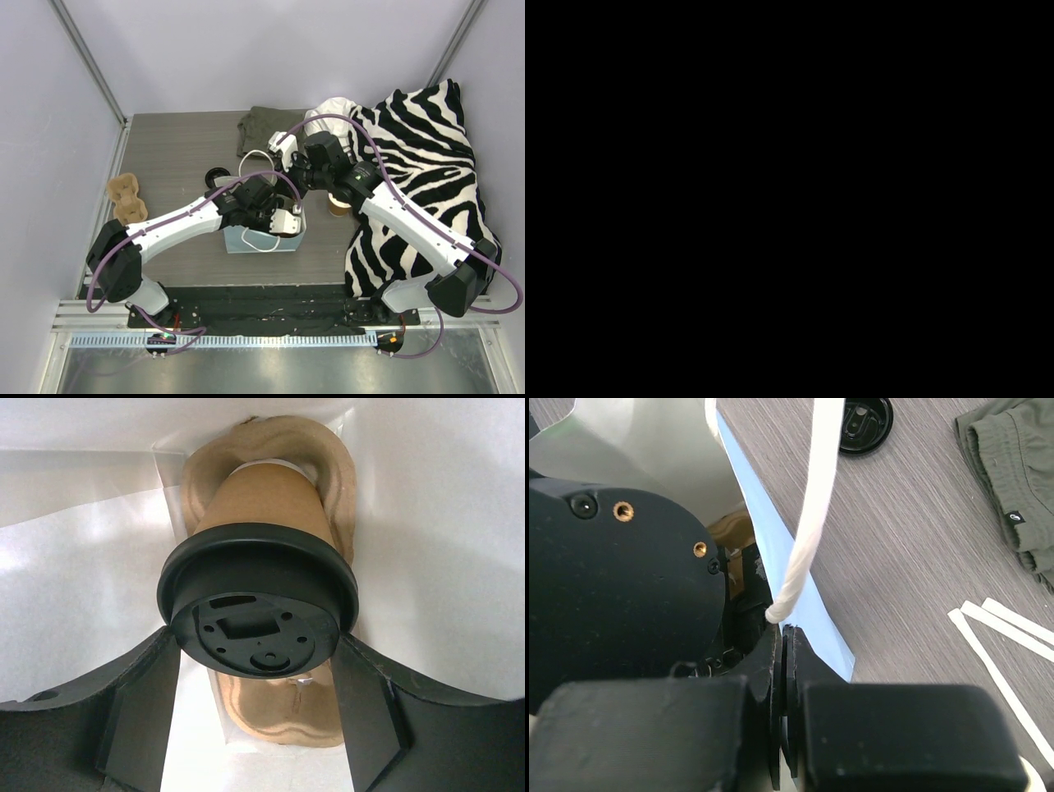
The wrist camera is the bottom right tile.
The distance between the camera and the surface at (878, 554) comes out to 395 millimetres.
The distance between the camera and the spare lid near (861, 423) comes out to 402 millimetres.
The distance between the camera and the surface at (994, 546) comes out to 386 millimetres.
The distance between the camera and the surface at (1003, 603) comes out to 379 millimetres.
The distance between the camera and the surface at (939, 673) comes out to 377 millimetres.
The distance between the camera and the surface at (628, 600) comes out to 85 millimetres.
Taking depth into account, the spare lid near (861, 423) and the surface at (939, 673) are 322 millimetres apart.
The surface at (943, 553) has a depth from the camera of 389 millimetres.
